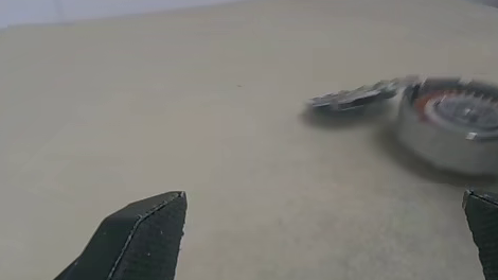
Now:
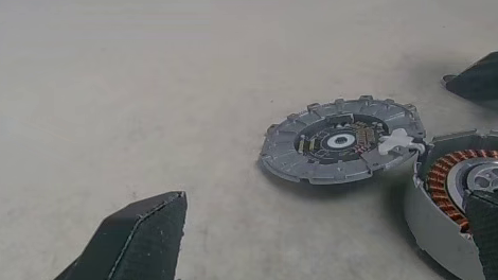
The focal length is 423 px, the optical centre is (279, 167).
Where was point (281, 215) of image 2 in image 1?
[415, 255]
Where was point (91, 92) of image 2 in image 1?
[230, 126]
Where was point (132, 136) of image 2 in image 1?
[270, 168]
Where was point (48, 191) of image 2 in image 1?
[203, 212]
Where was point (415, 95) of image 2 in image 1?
out of view
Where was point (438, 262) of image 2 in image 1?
out of view
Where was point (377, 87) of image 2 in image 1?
out of view
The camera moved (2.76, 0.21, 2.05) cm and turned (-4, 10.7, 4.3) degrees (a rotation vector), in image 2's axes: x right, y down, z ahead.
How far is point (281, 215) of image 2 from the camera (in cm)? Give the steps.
In image 1: (415, 255)
Lens distortion: small
With the camera's turn undone = (415, 255) rotated by (4, -10.7, -4.3) degrees = (336, 215)
Parallax in x = 336 - 281 = 55 px
Pixels from centre = 336 - 279 = 57 px
Depth = (focal length * move right - pixels from centre * move ahead) / parallax = (423 * 2.76 - 57 * 2.05) / 55 = (1167.48 - 116.85) / 55 = 1050.63 / 55 = 19.1 cm
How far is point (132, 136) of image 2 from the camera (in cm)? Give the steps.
In image 1: (270, 168)
Lens distortion: small
With the camera's turn undone = (270, 168) rotated by (4, -10.7, -4.3) degrees = (189, 142)
Parallax in x = 189 - 132 = 57 px
Pixels from centre = 189 - 279 = -90 px
Depth = (focal length * move right - pixels from centre * move ahead) / parallax = (423 * 2.76 - (-90) * 2.05) / 57 = (1167.48 - (-184.5)) / 57 = 1351.98 / 57 = 23.7 cm
